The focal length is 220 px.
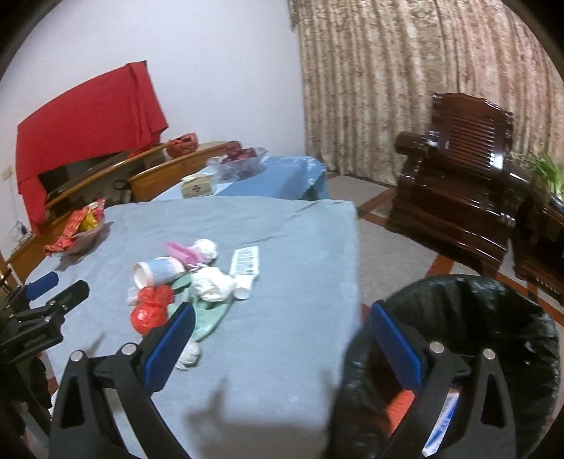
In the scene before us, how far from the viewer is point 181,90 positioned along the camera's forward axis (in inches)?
54.11

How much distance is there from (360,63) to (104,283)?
246.9cm

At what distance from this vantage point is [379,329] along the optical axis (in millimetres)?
95

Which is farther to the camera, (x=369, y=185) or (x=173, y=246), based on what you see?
(x=369, y=185)

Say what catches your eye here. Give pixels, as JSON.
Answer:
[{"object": "black-lined bin", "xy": [494, 318]}]

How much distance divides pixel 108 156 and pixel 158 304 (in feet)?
4.851

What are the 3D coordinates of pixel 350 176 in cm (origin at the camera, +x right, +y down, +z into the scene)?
(76.0, -71.2, 225.2)

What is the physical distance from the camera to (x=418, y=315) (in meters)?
0.249

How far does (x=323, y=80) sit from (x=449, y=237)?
2063 millimetres

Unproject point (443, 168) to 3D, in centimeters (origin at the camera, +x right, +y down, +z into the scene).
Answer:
(120.6, -54.2, 121.9)

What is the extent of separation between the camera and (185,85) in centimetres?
137.3

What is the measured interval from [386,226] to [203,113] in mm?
1765

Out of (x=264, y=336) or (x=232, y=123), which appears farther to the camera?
(x=232, y=123)

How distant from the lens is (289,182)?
2.615 feet

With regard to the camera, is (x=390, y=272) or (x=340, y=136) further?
(x=340, y=136)

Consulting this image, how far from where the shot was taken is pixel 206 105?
62.51 inches

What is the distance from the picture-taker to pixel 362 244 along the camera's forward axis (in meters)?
1.218

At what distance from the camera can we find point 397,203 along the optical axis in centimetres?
117.0
